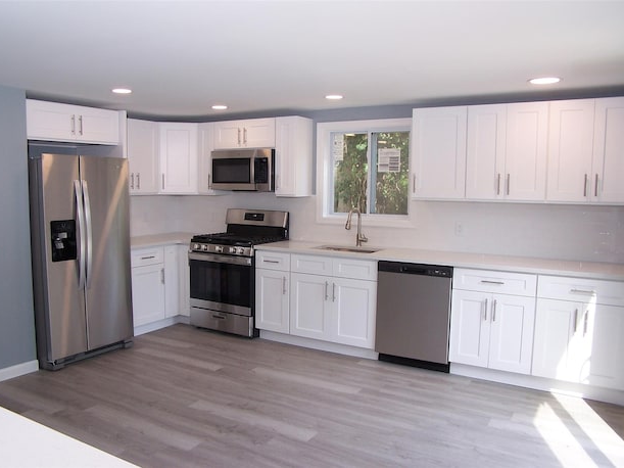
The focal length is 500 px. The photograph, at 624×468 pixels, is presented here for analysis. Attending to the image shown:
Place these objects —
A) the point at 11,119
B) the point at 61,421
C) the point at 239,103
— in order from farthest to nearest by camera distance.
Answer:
the point at 239,103 → the point at 11,119 → the point at 61,421

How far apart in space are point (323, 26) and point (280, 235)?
321cm

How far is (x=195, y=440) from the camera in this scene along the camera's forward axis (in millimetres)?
2969

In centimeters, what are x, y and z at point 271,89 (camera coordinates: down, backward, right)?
(-115, -394, -32)

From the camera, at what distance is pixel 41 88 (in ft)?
12.9

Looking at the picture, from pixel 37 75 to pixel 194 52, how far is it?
1374 mm

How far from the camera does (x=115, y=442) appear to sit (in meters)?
2.94

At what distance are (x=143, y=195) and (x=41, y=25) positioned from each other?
3382mm

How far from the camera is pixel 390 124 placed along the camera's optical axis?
15.6 feet

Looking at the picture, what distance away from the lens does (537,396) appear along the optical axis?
12.0 feet

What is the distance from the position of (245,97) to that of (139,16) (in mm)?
2086

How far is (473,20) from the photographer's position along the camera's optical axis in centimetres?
227

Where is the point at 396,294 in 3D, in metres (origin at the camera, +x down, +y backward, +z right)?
(0.51, -4.16, 0.71)

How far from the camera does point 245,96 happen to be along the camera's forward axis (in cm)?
428

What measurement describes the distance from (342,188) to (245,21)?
296 cm

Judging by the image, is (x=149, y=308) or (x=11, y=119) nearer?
(x=11, y=119)

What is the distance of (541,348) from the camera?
12.1 feet

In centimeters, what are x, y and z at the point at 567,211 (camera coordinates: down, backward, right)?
(-19, -410, 211)

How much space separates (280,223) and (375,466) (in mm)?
3104

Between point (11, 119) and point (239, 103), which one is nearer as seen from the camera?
point (11, 119)

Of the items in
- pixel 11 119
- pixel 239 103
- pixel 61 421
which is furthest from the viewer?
pixel 239 103

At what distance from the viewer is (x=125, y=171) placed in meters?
4.46

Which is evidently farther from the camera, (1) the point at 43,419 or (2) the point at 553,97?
(2) the point at 553,97
